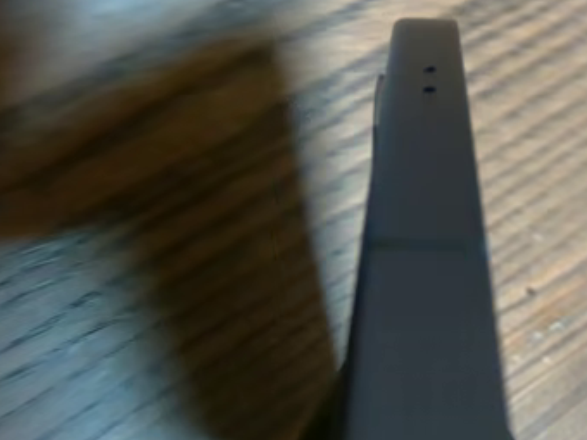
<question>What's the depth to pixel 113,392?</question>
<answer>4.6 in</answer>
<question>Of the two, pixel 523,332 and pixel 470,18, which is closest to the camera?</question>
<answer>pixel 470,18</answer>
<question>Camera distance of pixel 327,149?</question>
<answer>4.4 in</answer>
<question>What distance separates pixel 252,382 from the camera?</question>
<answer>5.2 in</answer>
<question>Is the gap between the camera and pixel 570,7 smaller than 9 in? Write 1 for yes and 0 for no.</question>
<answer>1</answer>
